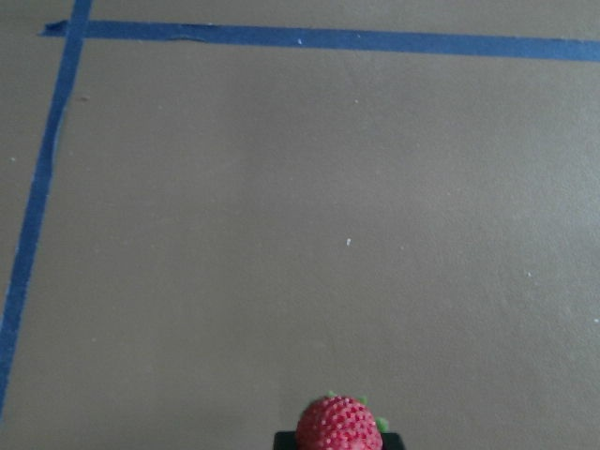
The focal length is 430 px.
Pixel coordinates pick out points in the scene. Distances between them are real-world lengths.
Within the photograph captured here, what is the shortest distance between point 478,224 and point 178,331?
0.442ft

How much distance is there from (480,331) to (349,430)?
2.79 inches

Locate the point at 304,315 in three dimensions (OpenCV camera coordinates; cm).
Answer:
(0.1, 3.8, 18.1)

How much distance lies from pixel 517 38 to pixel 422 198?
87 mm

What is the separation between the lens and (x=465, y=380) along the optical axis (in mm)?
171

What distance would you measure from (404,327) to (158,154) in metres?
0.134

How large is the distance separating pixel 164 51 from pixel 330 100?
0.281 ft

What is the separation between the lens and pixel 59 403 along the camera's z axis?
0.183 meters

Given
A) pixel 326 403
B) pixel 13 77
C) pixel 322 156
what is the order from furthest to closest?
pixel 13 77
pixel 322 156
pixel 326 403

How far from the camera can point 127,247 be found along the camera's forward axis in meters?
0.194

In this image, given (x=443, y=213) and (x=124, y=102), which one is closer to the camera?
(x=443, y=213)

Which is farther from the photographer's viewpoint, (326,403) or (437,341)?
(437,341)

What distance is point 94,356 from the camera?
186mm

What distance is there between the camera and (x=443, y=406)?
0.559 ft

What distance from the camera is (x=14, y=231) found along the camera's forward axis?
200mm

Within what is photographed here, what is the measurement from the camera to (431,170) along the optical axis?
0.619 feet

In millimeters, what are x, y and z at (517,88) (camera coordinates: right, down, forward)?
(96, -60, 192)

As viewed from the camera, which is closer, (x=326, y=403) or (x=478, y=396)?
(x=326, y=403)

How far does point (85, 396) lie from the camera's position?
0.600 feet

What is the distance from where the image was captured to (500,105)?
0.628ft

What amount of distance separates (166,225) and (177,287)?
2.8 cm

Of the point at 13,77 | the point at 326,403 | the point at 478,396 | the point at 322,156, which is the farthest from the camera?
the point at 13,77

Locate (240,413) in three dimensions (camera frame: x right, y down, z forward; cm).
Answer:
(-2.5, 7.7, 17.6)
